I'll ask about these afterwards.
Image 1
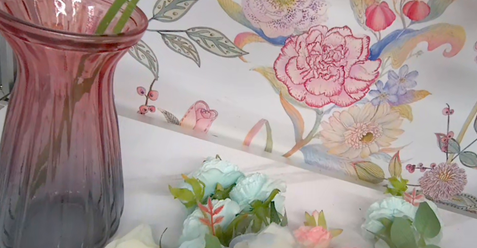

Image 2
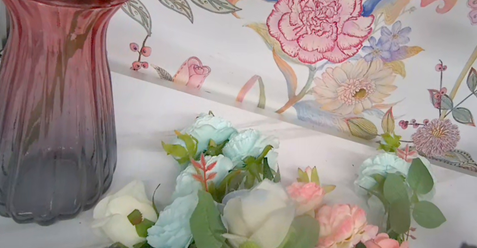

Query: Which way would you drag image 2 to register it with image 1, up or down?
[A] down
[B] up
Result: [A]
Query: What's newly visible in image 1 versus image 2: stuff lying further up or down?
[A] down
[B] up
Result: [B]
